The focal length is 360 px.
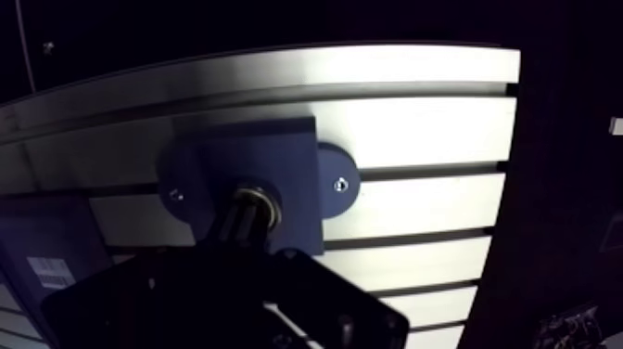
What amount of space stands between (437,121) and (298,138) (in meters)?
0.080

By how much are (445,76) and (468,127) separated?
34 mm

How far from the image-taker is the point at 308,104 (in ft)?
0.609

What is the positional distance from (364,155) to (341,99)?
1.37 inches

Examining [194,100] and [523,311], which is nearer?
[194,100]

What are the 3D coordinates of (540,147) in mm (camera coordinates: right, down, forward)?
(930, -149, 1198)

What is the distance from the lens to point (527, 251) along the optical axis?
1.454 metres

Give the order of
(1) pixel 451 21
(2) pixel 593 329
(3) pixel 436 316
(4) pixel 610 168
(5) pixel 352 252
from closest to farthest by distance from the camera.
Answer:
(1) pixel 451 21 < (5) pixel 352 252 < (3) pixel 436 316 < (4) pixel 610 168 < (2) pixel 593 329

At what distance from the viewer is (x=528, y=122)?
1149mm

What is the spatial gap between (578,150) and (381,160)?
1.513 m

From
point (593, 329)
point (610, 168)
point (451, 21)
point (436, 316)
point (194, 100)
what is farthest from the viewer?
point (593, 329)

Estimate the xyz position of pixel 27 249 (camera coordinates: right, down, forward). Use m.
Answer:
(-0.242, 0.056, 0.232)

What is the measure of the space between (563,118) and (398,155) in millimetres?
1372

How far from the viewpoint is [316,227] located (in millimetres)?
189

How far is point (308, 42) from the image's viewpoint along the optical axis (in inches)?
6.76

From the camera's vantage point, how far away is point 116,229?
8.93 inches

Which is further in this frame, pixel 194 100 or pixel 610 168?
pixel 610 168

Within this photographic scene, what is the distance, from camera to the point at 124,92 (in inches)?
7.11

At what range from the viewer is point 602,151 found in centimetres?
120.0

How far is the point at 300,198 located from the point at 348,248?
6.8 cm

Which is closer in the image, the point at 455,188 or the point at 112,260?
the point at 455,188

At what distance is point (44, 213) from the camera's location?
0.637 ft

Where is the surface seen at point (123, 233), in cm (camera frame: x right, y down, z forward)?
(-13.2, 3.5, 22.8)
